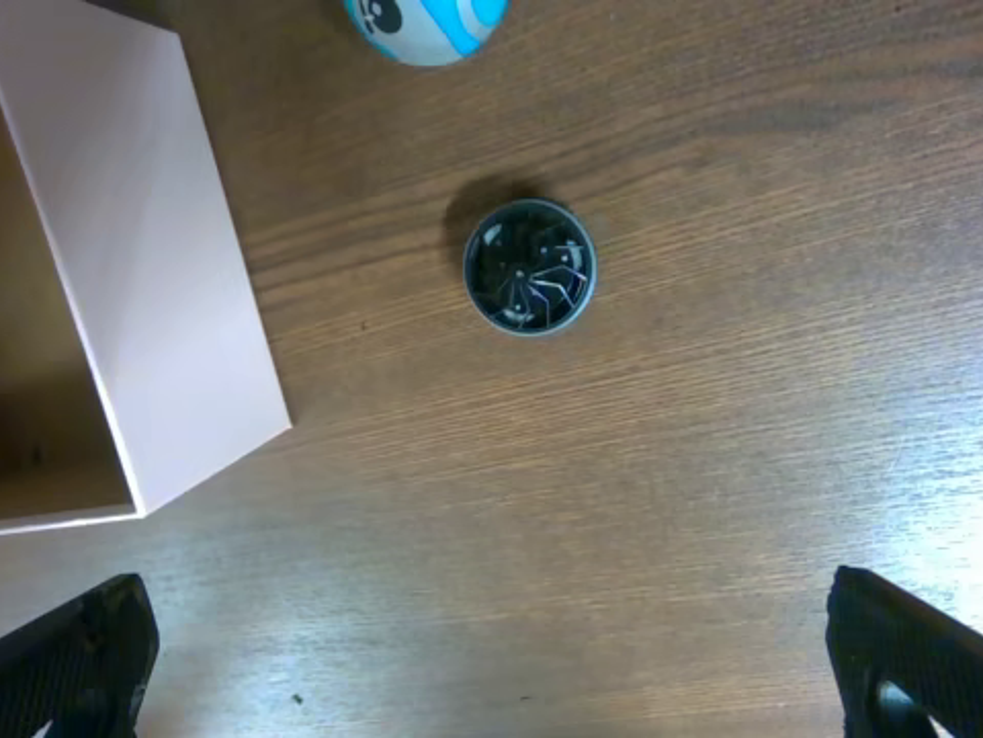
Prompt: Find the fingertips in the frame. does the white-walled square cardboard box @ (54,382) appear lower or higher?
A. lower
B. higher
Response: B

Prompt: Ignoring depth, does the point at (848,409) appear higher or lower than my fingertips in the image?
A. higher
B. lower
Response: A

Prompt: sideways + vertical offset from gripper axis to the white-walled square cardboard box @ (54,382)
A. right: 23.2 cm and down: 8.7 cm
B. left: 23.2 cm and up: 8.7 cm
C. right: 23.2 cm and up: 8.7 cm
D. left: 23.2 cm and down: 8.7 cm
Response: D

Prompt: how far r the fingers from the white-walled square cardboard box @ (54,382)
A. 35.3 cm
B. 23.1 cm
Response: A

